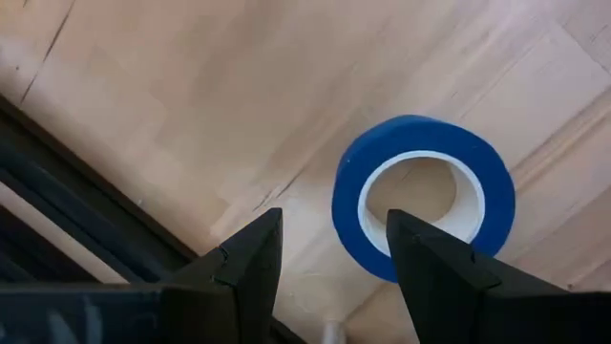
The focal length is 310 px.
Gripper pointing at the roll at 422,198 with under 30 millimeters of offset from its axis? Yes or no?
no
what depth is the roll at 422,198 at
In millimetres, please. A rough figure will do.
137 millimeters or so.
